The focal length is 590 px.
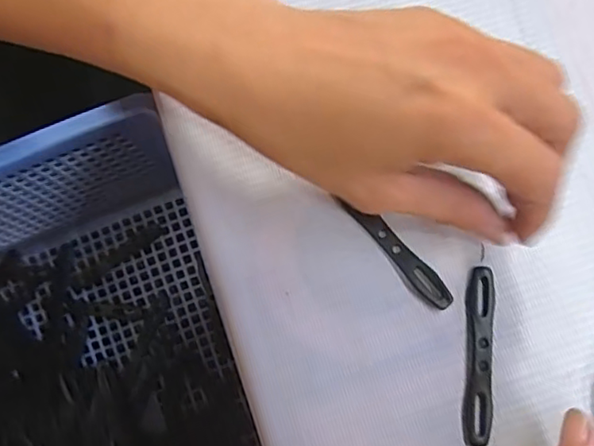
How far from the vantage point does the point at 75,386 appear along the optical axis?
0.40 metres

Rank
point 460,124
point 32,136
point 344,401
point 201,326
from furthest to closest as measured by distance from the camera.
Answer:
1. point 201,326
2. point 32,136
3. point 344,401
4. point 460,124

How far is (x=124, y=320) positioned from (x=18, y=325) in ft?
0.23

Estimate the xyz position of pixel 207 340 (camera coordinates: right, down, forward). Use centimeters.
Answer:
(-5.8, 7.6, 39.1)

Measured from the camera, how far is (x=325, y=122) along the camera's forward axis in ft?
0.59

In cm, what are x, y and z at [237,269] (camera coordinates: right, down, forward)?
(-2.5, 1.9, 24.7)

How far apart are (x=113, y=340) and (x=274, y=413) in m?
0.20

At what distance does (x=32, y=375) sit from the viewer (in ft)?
1.31

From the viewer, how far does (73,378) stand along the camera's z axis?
0.40m

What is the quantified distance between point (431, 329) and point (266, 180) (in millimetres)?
92

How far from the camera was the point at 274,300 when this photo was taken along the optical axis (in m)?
0.24

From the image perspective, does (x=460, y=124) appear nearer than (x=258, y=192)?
Yes

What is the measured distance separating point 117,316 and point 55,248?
2.48 inches

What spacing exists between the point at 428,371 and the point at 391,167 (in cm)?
9.5

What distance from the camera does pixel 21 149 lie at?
0.31m

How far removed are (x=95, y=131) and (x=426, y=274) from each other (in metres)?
0.18

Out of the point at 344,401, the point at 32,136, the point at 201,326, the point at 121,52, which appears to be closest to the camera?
the point at 121,52

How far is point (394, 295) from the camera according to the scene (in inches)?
9.56

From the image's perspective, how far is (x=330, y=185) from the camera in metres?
0.20

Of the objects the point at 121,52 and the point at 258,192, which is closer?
the point at 121,52

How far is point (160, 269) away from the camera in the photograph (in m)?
0.40

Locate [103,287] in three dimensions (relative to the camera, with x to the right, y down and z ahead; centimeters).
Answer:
(-12.9, 4.3, 39.9)

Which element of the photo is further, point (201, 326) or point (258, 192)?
point (201, 326)
